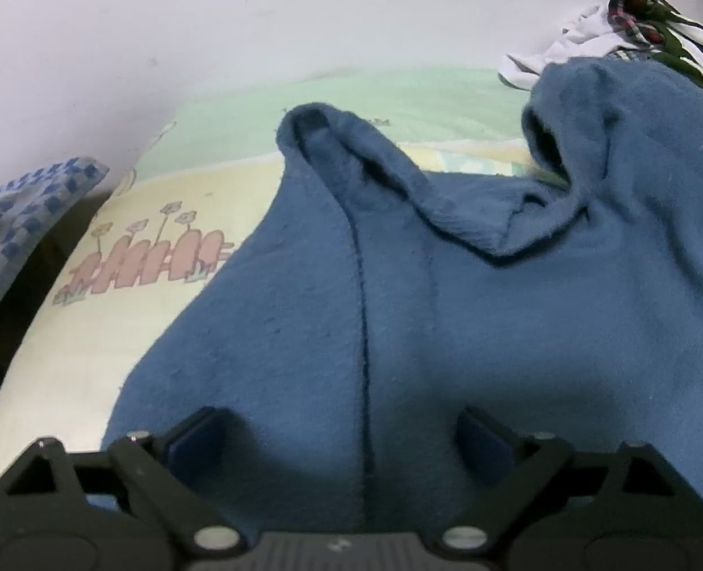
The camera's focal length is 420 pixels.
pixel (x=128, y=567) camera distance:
4.5 cm
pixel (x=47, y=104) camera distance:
47.4 cm
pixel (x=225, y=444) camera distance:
13.2 cm
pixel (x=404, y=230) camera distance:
22.4 cm
